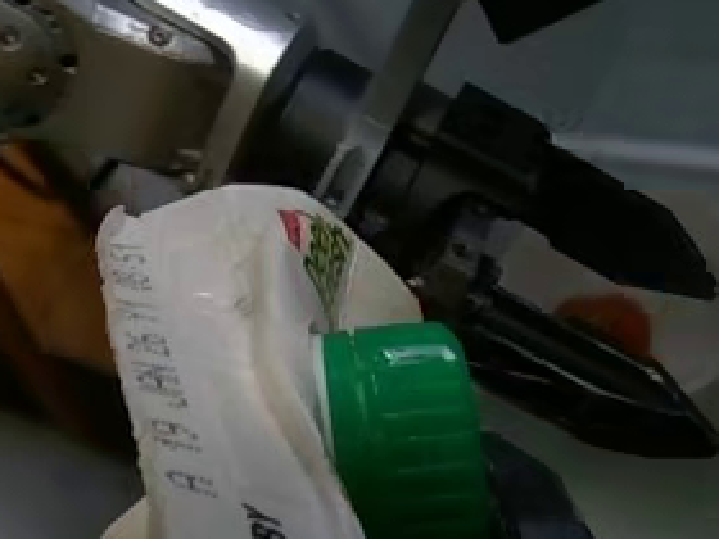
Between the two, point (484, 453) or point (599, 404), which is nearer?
point (484, 453)

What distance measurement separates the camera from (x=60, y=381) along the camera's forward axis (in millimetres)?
983

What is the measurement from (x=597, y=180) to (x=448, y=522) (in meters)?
0.22

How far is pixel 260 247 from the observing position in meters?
0.10

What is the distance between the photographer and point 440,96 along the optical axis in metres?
0.27

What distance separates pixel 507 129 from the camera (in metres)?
0.27

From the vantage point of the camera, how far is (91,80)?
0.26 m

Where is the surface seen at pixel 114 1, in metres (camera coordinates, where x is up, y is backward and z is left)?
(0.066, -0.254, 0.061)

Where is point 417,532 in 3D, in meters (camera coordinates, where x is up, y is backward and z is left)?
(-0.021, -0.083, -0.005)

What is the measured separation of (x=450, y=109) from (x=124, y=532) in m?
0.17

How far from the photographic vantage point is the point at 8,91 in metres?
0.25

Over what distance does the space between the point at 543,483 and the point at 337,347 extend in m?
0.02

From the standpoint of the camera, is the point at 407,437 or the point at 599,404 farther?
the point at 599,404

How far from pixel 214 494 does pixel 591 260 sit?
24.7 centimetres

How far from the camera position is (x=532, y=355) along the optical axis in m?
0.26

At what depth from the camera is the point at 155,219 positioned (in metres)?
0.10

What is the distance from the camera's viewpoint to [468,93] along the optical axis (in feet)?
0.89

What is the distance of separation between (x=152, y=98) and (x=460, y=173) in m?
0.08

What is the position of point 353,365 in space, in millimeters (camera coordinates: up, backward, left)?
(-8, -87, 1)

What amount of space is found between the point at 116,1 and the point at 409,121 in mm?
78
